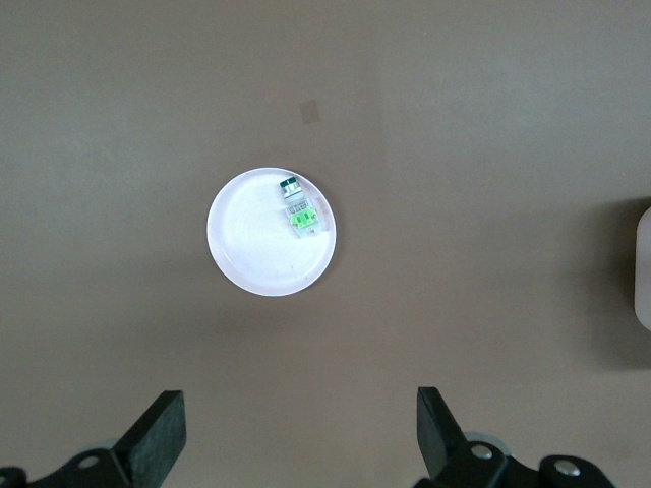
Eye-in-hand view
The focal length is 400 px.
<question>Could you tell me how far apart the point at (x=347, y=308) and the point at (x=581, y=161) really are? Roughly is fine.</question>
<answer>Close to 0.39 meters.</answer>
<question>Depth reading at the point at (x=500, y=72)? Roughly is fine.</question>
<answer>0.52 meters or so.</answer>
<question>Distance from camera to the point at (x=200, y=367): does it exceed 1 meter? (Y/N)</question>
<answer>N</answer>
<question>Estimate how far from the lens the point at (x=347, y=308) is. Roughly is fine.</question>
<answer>It's 0.59 meters away.</answer>
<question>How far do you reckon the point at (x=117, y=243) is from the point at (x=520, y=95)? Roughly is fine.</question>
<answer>Approximately 0.61 meters.</answer>
